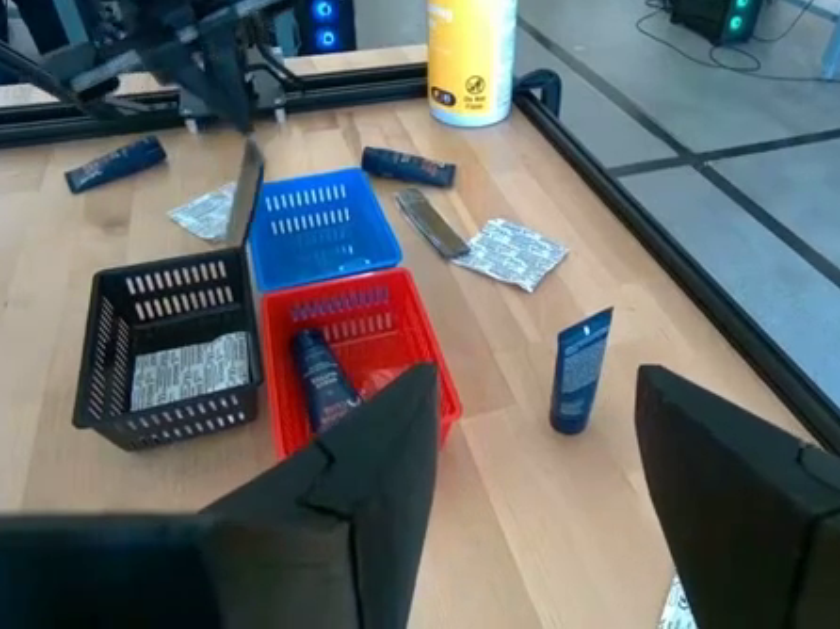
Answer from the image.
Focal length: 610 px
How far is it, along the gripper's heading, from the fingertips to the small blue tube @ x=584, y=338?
Estimated 25.1 centimetres.
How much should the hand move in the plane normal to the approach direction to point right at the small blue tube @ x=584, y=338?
It's 5.0 centimetres to the right and 10.9 centimetres down.
